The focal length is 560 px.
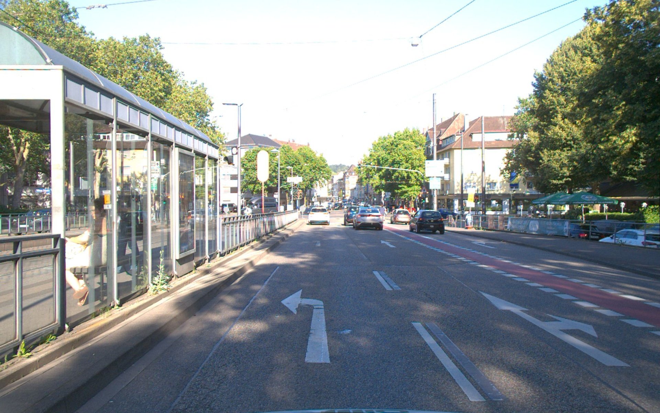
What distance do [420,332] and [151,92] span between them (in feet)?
181

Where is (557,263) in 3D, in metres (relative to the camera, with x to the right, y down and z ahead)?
(6.42, 1.67, 16.06)

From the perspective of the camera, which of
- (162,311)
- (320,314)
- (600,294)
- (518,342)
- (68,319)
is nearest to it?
(68,319)

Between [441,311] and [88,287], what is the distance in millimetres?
4870

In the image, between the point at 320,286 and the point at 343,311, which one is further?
the point at 320,286

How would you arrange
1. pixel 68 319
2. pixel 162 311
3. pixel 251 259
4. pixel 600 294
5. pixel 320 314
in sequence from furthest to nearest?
pixel 251 259, pixel 600 294, pixel 320 314, pixel 162 311, pixel 68 319

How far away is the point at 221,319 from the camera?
24.9ft

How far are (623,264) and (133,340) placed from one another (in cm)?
1339

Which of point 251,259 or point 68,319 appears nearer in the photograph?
point 68,319

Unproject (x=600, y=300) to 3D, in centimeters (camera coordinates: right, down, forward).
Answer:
(454, 159, 949)

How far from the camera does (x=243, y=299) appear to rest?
923 cm

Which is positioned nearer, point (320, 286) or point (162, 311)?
point (162, 311)

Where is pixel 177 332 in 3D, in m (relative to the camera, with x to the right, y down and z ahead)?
(-1.92, 1.50, 6.76)

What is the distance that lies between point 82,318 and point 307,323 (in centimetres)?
270

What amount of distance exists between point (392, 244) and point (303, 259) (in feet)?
27.0

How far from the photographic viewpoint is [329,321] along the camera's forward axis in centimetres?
758

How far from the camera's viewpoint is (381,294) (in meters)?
9.97

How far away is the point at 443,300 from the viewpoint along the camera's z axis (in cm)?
926

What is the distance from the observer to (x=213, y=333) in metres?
6.75

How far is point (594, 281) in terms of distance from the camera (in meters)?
12.0

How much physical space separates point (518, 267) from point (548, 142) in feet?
141

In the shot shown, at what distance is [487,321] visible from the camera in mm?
7576

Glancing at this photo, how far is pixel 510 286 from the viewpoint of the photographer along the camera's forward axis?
1112 cm
